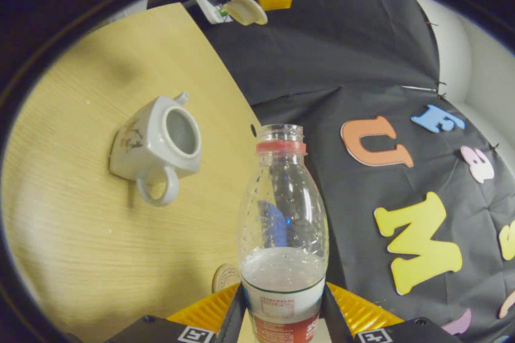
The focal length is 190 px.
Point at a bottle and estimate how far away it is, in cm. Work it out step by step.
Position in the image: (283, 224)
Edge pixels: (238, 239), (327, 239)
Span in the image = 327 - 238 = 89 px
Physical span ≈ 5.0 cm
Distance from the camera = focal length * physical span / span in the image = 190 * 5.0 / 89 = 10.7 cm
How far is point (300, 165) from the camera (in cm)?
11.0
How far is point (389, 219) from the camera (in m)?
0.59
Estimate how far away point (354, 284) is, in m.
0.51
